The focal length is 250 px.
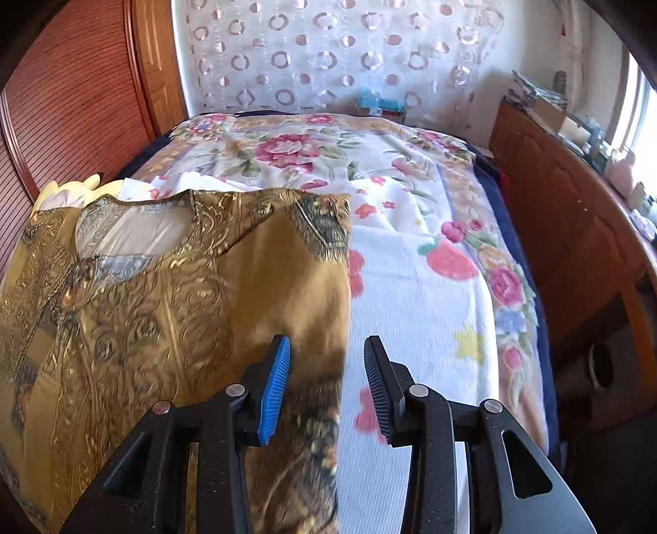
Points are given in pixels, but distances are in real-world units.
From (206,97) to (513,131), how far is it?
2.25m

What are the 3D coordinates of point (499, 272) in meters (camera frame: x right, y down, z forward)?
(0.410, -0.019, 0.499)

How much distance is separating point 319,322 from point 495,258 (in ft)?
1.96

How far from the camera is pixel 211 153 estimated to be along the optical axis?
31.41 inches

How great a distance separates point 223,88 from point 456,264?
84.04 inches

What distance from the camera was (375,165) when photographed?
724mm

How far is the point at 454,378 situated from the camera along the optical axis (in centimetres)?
10.8

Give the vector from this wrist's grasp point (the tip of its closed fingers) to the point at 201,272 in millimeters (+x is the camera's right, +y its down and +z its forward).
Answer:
(-74, -41, 8)

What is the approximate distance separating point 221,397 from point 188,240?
0.399ft

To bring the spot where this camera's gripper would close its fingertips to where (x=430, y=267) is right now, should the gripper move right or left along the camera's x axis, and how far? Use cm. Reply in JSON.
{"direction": "right", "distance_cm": 6.5}

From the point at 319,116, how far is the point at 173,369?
120.7cm

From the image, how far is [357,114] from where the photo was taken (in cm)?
139.1

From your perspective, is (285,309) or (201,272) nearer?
(285,309)

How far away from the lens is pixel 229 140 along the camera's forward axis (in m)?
0.87

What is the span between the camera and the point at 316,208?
14.3 cm

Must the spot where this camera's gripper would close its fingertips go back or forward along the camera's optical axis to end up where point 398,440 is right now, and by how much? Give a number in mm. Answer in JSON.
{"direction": "back", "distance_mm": 70}

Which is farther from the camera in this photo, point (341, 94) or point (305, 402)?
point (341, 94)

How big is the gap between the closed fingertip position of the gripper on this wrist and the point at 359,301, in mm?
32

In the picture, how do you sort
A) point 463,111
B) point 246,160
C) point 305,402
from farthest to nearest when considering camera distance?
point 463,111 > point 246,160 > point 305,402

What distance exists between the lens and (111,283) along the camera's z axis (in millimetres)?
142

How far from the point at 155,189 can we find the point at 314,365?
2.295 ft

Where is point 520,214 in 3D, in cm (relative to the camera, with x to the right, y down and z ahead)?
(109.9, -37.2, 108.5)

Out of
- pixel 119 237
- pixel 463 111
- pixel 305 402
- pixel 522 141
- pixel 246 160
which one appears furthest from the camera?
pixel 463 111

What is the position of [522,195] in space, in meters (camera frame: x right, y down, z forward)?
(1.119, -0.479, 1.057)

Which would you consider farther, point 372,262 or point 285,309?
point 372,262

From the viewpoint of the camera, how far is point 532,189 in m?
0.96

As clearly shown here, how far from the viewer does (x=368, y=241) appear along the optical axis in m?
0.16
